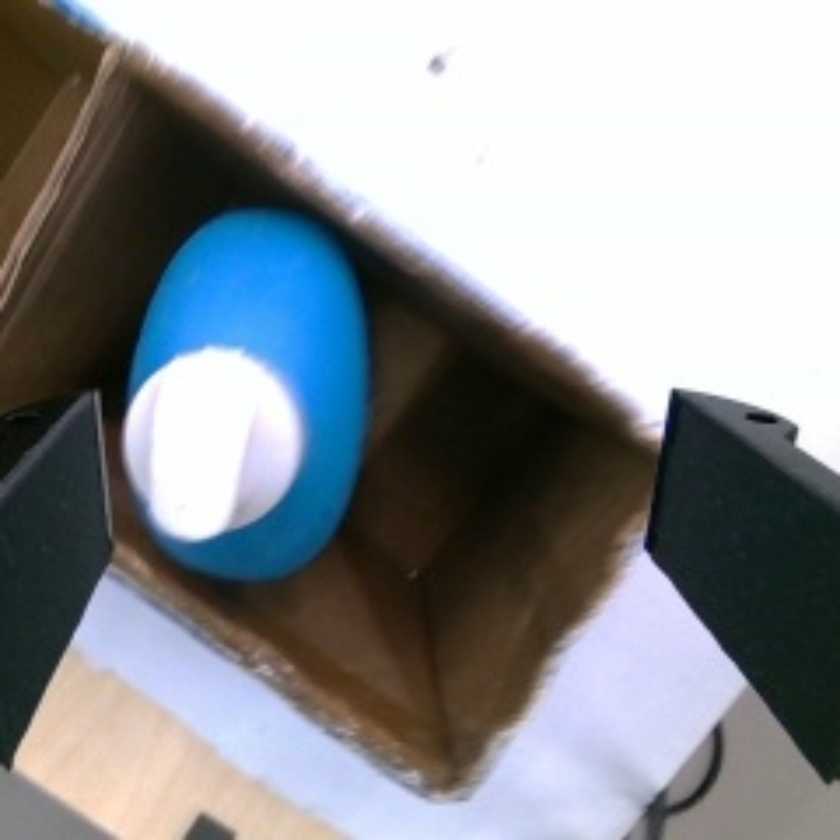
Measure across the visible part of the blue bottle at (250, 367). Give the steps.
Real size ≈ 8.8 cm
Edges: (234, 579), (263, 206)
Size in pixels = √((263 - 234)² + (579 - 206)²) = 374 px
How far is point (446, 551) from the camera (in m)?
0.318
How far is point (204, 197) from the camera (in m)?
0.262
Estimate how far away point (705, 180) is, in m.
0.310
